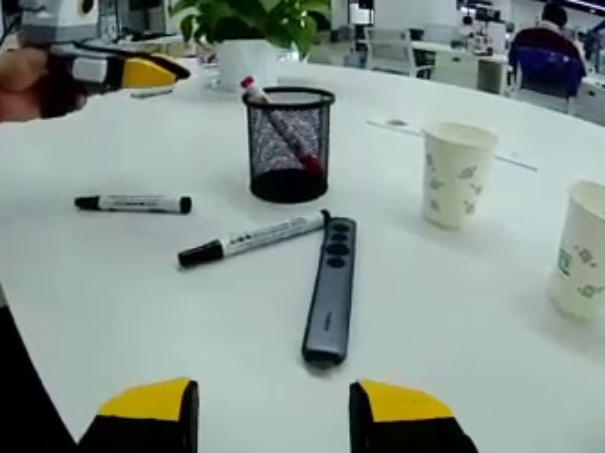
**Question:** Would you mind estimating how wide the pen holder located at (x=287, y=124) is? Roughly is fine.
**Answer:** 76 millimetres

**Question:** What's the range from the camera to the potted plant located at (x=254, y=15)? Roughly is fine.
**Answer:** 739 millimetres

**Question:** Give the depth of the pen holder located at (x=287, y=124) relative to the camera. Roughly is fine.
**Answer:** 336 millimetres

